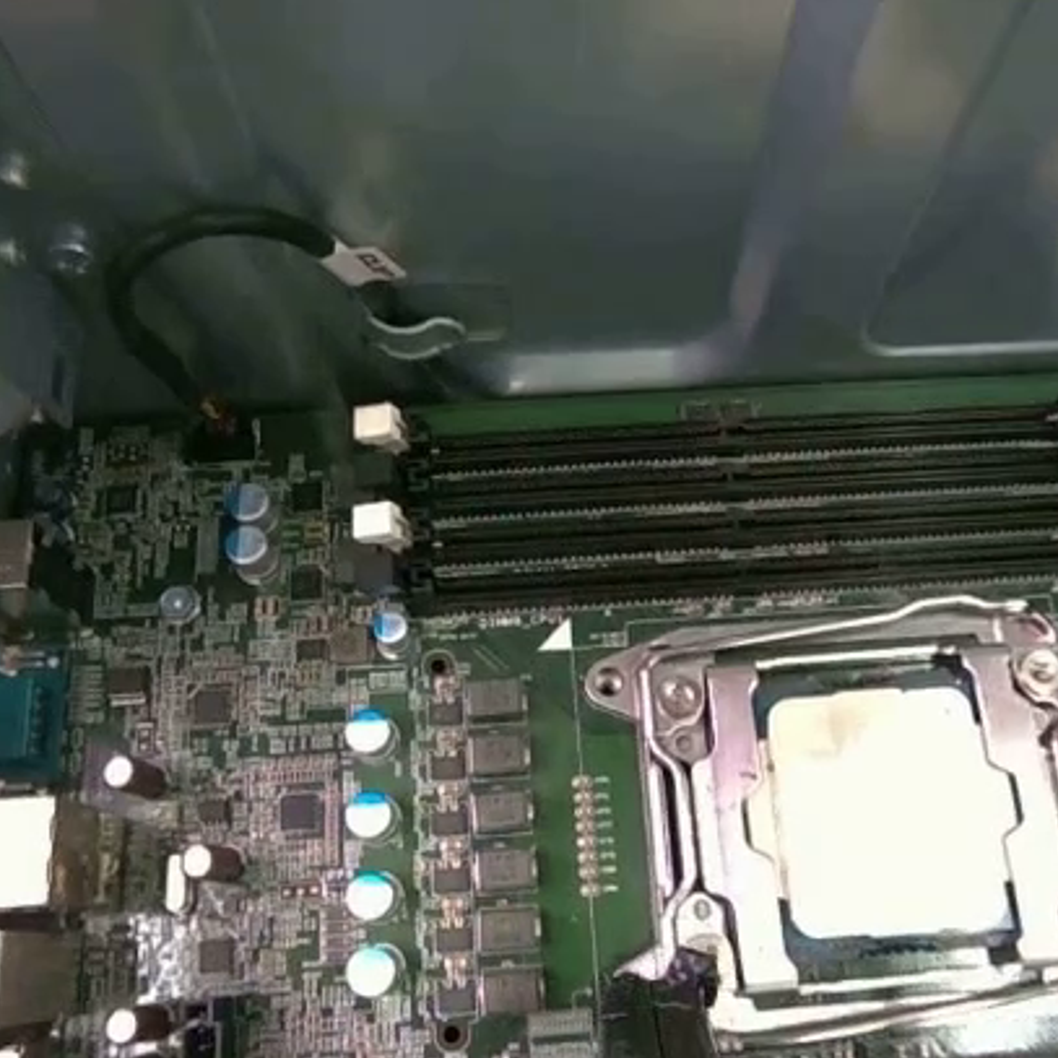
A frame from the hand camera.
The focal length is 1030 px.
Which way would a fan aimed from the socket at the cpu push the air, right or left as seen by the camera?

Right.

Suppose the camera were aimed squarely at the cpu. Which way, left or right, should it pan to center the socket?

Left.

